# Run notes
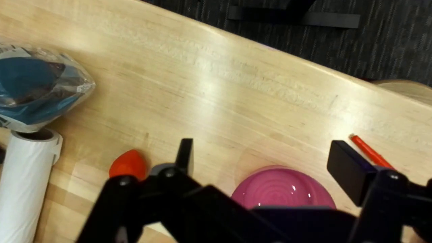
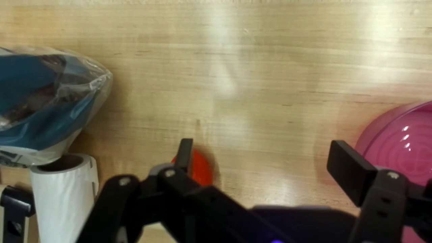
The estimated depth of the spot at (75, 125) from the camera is 8.5 inches.
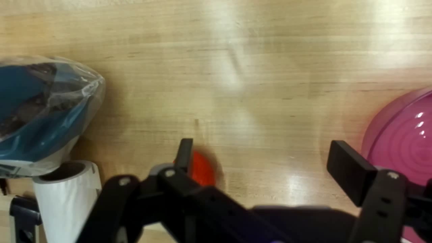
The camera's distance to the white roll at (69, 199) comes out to 9.8 inches.
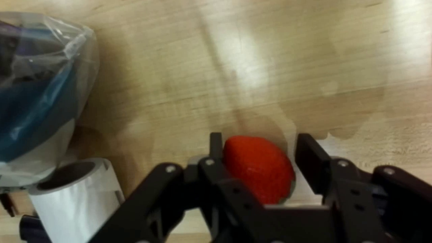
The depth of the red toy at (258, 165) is 5.6 inches.
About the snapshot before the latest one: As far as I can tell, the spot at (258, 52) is 8.3 inches from the camera.
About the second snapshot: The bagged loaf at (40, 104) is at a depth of 7.3 inches.
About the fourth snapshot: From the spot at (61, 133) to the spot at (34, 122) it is 0.9 inches.
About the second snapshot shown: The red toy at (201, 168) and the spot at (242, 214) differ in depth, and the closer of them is the spot at (242, 214).
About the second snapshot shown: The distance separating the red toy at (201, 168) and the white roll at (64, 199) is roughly 5.6 inches.
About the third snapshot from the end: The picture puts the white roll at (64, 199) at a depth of 9.8 inches.
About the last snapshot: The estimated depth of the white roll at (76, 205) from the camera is 7.3 inches.
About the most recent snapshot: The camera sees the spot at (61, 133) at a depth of 6.2 inches.
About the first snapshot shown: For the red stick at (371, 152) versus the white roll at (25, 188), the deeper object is the white roll.
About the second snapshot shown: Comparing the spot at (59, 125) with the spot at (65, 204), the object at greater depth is the spot at (65, 204).
